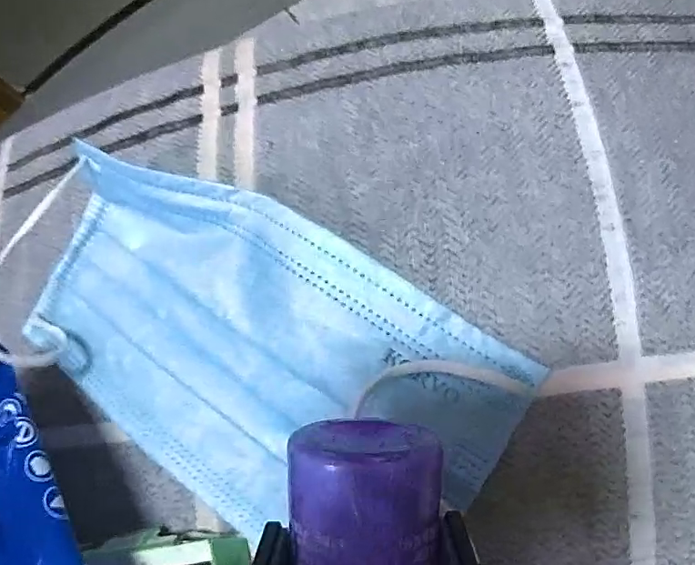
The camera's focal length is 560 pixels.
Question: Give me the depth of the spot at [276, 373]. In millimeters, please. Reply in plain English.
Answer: The camera is separated from the spot at [276, 373] by 162 millimeters.

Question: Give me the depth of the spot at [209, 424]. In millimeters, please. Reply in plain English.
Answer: The camera is separated from the spot at [209, 424] by 167 millimeters.

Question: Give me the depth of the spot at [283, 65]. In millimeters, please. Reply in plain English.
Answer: The camera is separated from the spot at [283, 65] by 205 millimeters.

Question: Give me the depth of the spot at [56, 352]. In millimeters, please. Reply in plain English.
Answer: The camera is separated from the spot at [56, 352] by 192 millimeters.

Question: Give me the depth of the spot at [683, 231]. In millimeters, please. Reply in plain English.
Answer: The camera is separated from the spot at [683, 231] by 149 millimeters.

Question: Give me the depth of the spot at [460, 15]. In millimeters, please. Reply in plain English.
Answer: The camera is separated from the spot at [460, 15] by 193 millimeters.

